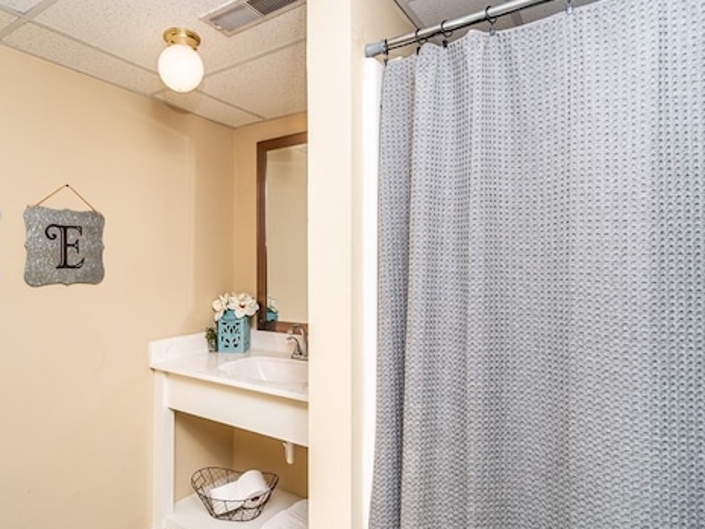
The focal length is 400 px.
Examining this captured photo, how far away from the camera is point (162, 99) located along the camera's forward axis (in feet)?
6.58

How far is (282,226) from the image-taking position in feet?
7.67

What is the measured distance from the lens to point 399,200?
1.15 meters

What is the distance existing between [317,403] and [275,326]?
48.4 inches

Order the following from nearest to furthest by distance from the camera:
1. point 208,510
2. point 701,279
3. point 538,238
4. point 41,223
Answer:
point 701,279
point 538,238
point 41,223
point 208,510

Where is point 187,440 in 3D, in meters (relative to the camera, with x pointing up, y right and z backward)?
(-0.93, -0.89, -2.16)

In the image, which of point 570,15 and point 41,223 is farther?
point 41,223

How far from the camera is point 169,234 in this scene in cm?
209

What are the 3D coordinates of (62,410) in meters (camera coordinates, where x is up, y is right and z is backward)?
(-0.61, -1.22, -1.66)

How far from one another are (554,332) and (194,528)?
1851mm

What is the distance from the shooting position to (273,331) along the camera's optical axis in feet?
7.65

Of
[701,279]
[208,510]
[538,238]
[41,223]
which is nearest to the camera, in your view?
[701,279]

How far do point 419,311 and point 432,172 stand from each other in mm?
377

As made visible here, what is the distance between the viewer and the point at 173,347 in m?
2.09

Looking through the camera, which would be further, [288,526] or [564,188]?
[288,526]

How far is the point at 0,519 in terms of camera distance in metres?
1.49

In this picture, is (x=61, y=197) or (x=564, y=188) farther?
(x=61, y=197)

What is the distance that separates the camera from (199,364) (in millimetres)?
1974

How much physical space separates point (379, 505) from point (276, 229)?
1.59 metres

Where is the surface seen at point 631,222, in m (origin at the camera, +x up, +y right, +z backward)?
(0.09, 0.59, -0.89)

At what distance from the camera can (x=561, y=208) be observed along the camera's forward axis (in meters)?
0.98

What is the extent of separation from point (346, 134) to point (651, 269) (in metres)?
0.76

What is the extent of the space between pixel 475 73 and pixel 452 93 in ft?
0.25
